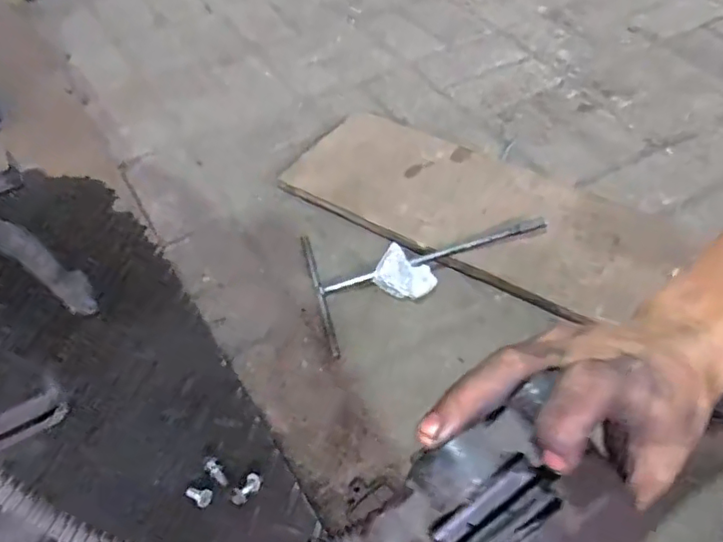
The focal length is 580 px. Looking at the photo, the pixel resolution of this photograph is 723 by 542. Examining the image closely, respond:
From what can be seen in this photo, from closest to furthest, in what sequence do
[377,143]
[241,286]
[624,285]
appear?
[624,285] < [241,286] < [377,143]

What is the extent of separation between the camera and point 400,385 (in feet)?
2.106

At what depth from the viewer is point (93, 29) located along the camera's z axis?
1290 millimetres

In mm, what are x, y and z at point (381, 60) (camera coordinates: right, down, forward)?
(37, -386, 1067)

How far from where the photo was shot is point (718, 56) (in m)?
1.003

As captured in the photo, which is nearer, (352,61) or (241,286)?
(241,286)

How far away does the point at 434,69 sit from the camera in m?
1.087

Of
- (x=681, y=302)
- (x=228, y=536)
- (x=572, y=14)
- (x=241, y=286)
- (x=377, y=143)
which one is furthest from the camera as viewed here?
(x=572, y=14)

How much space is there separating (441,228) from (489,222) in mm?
67

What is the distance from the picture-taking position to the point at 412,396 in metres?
0.631

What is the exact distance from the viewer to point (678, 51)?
1027 mm

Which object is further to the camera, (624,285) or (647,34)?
(647,34)

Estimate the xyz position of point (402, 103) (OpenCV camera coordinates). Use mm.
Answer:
(70, -283, 979)

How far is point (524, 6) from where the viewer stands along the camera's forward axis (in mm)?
1219

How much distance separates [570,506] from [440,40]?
1084 millimetres

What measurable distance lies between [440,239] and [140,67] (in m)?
0.731

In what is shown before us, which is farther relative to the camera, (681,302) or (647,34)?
(647,34)

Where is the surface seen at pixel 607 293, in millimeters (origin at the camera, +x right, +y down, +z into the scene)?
(290, 27, 672)

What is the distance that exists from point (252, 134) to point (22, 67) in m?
0.420

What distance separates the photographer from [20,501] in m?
0.226

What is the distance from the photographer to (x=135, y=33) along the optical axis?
49.57 inches

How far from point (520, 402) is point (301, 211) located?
64.4 centimetres

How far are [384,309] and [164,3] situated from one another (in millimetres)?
1027
